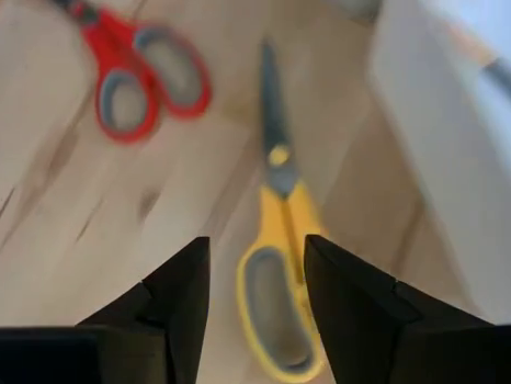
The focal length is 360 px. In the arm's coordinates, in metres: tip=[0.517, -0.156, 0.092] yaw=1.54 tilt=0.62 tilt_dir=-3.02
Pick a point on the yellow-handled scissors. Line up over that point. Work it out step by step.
Yellow-handled scissors: at (274, 288)
Going straight down, the gripper lands at: (268, 272)
Error right in the image ≈ 0.003 m
Error up in the image ≈ -0.009 m
Image right, in the arm's axes = (cos(yaw), sin(yaw)) = (cos(1.54), sin(1.54)) = (0.031, 1.000)
Image up, in the arm's axes = (-sin(yaw), cos(yaw)) = (-1.000, 0.031)
Move = error right × image right + error up × image up = 0.003 × (0.031, 1.000) + (-0.009) × (-1.000, 0.031) = (0.009, 0.003) m
Target = tip + move = (0.517, -0.156) + (0.009, 0.003) = (0.526, -0.153) m
Length of the move = √(0.009² + 0.003²) = 0.009 m
Lined up already (within 0.02 m)? 0.009 < 0.02, so yes
